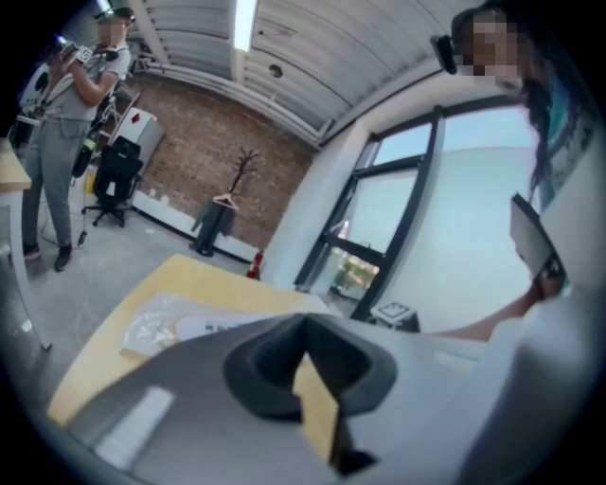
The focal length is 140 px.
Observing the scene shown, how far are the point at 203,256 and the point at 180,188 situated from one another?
3.921 ft

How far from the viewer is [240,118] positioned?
185.9cm

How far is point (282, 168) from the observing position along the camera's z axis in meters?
2.33

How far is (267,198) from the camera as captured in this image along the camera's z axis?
92.95 inches

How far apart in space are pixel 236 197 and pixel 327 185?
154.2 centimetres

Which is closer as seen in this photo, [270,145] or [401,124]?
[401,124]

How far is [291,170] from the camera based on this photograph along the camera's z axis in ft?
7.85

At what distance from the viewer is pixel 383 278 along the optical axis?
743 mm

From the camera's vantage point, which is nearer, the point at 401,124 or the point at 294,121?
the point at 401,124

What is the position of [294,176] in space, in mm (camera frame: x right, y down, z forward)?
(-189, -1193, 2432)

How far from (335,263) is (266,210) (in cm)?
154.5

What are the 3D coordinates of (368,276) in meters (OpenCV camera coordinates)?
(0.513, 0.268, 1.065)

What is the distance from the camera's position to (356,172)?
1.49 m

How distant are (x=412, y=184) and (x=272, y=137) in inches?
91.14

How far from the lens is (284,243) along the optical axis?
68.01 inches

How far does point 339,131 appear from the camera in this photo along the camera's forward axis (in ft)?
6.28

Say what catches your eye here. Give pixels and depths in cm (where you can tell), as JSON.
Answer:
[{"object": "bag", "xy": [185, 322], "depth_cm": 18.0}, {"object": "person", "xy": [71, 114]}]

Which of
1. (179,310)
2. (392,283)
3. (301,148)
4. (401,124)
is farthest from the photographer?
(301,148)
